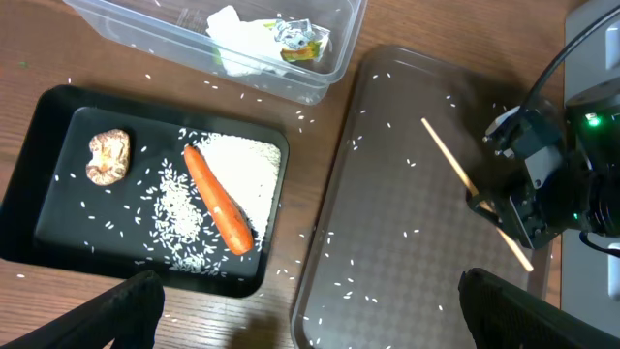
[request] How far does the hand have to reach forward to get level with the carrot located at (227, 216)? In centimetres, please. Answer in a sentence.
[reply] Counting only the direction the gripper points, the carrot located at (227, 216) is ahead of the jaw tips by 22.1 cm.
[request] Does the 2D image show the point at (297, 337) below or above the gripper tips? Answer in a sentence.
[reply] In the 2D image, the point at (297, 337) is below the gripper tips.
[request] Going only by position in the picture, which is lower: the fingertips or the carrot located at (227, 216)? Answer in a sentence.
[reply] The fingertips are lower in the picture.
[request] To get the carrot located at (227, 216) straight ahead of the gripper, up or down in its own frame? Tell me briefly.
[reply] Shift down.
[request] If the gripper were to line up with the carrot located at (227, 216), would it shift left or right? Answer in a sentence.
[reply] With the gripper as reference, the carrot located at (227, 216) sits to the left.
